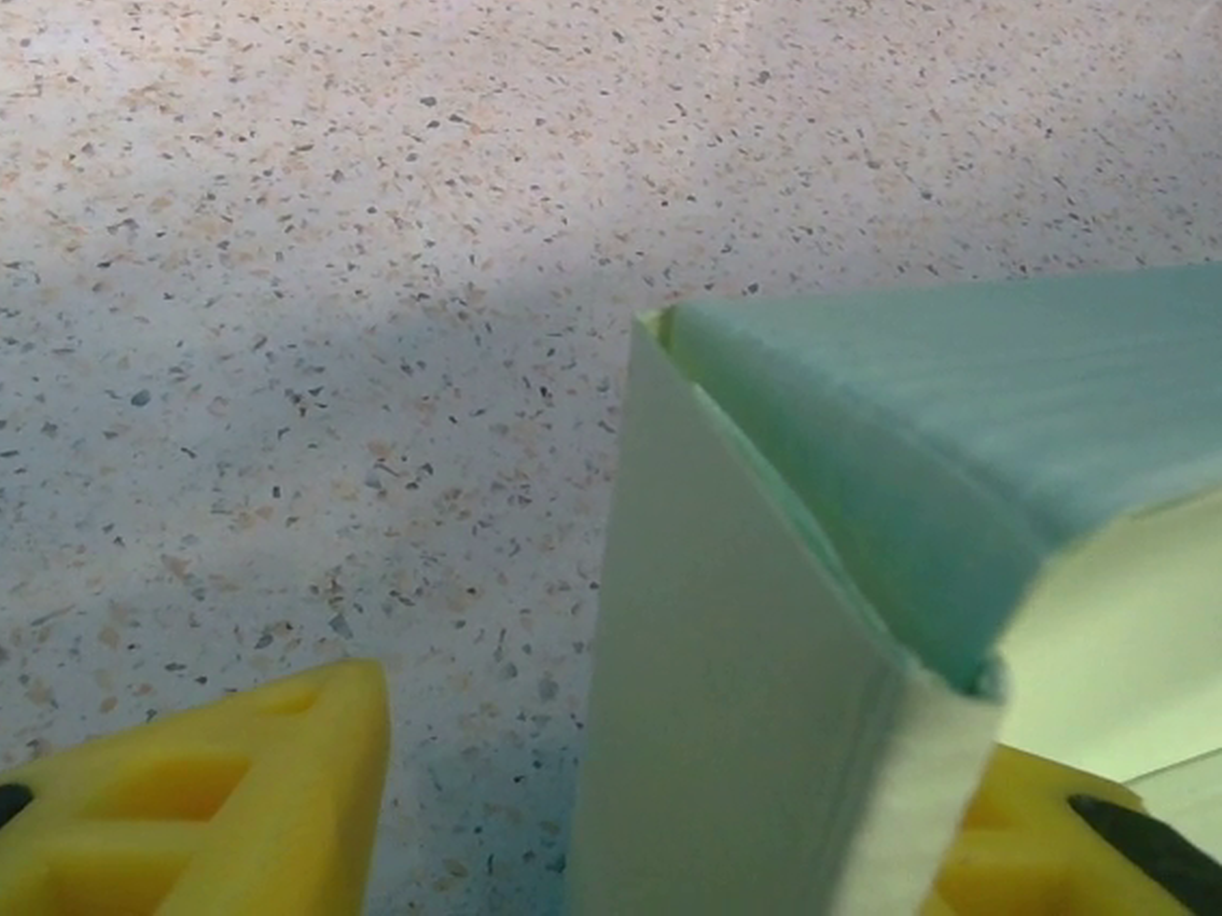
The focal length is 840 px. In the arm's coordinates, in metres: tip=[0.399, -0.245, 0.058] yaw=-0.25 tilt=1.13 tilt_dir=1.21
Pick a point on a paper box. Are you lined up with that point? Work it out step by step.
Paper box: pixel (917, 518)
Going straight down, the gripper lands at: (543, 705)
Error right in the picture ~ 0.011 m
Error up in the picture ~ -0.006 m (measured in the arm's xy plane; from this camera angle, the point appears above the landing spot)
Picture right, in the arm's axes = (cos(yaw), sin(yaw)) = (cos(-0.25), sin(-0.25)) = (0.969, -0.247)
Picture up, in the arm's axes = (-sin(yaw), cos(yaw)) = (0.247, 0.969)
Move = error right * picture right + error up * picture up = 0.011 * (0.969, -0.247) + (-0.006) * (0.247, 0.969) = (0.009, -0.009) m
New position = tip + move = (0.399, -0.245) + (0.009, -0.009) = (0.408, -0.254) m
Length of the move = sqrt(0.009**2 + (-0.009)**2) = 0.013 m
Lined up (within 0.02 m)? 0.013 < 0.02, so yes
